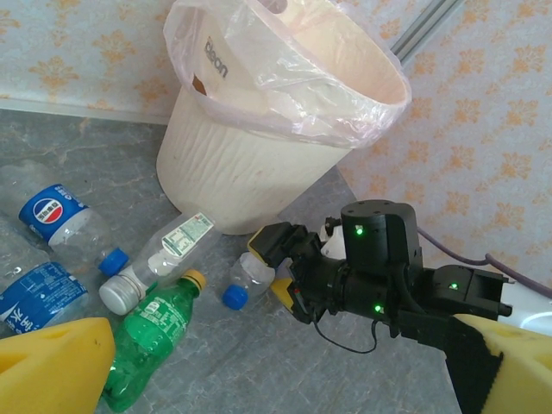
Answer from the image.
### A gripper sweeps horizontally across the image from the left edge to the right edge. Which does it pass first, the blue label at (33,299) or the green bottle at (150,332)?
The blue label.

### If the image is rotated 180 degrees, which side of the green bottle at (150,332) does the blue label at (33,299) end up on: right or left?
Right.

